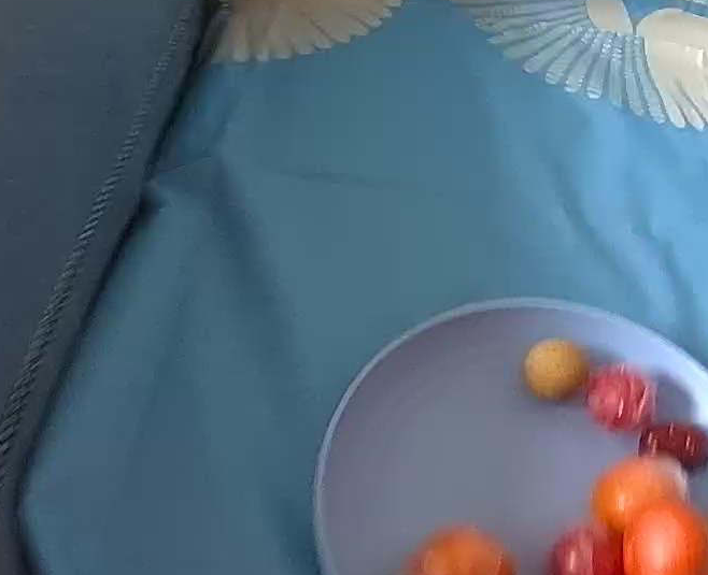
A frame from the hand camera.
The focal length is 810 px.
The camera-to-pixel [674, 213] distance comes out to 17.4 inches.
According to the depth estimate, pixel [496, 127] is 18.7 inches from the camera.
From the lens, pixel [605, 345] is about 13.7 inches away.
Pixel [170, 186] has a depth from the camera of 16.6 inches.
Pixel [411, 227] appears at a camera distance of 16.2 inches.
